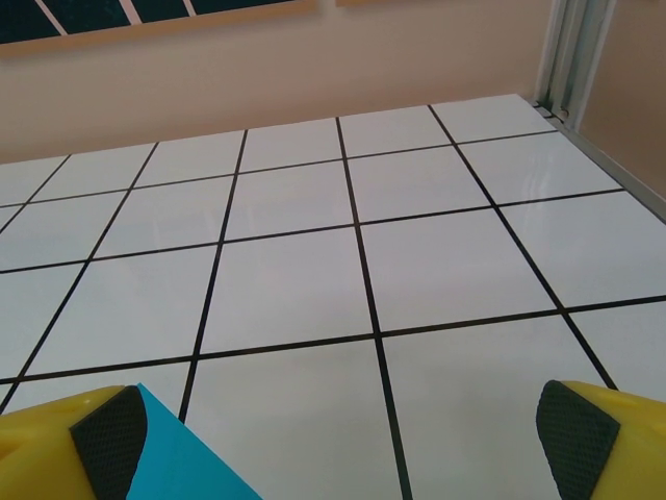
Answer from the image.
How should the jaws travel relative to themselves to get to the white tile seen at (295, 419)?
left 2.0 cm, then down 8.2 cm, then forward 6.9 cm

